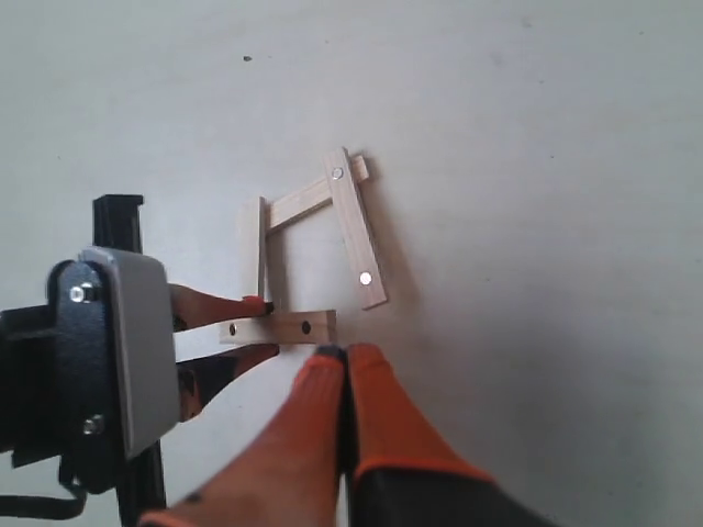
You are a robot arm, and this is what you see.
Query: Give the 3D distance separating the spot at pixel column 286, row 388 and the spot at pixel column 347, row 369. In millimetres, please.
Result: 274 millimetres
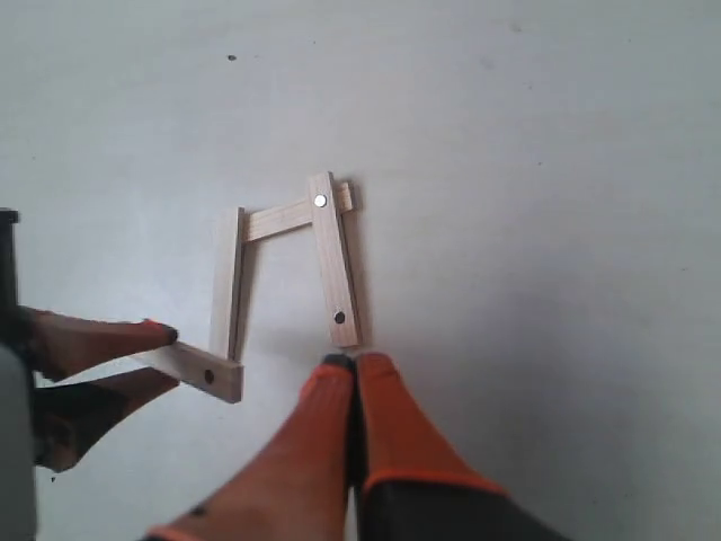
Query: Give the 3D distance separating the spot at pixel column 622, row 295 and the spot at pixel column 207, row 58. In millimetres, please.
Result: 338 millimetres
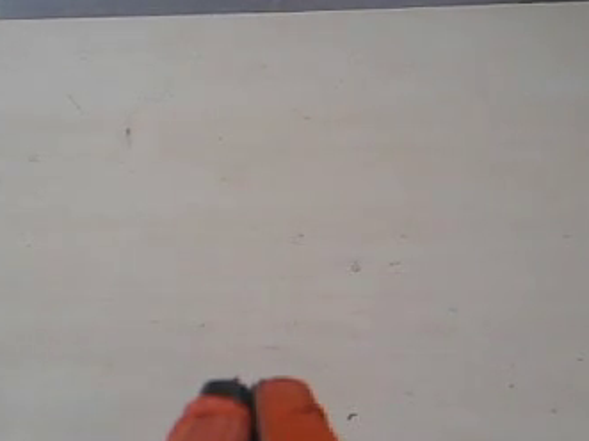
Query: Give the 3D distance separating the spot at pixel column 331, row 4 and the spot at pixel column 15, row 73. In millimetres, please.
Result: 301 millimetres
